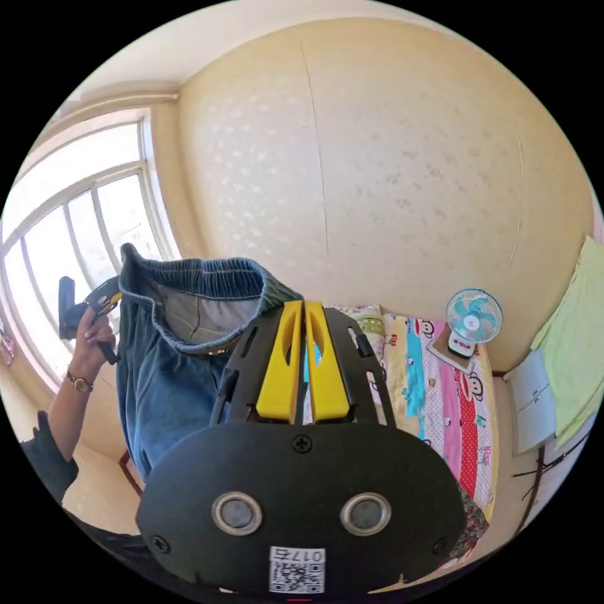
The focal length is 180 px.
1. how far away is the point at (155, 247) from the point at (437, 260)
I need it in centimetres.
204.5 cm.
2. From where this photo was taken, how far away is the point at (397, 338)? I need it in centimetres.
88.8 cm.
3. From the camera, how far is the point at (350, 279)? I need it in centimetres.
105.1 cm.
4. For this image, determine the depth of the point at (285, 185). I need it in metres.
0.849 m.
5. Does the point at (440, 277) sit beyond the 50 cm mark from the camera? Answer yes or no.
Yes.
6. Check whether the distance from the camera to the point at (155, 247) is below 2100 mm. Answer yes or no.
Yes.
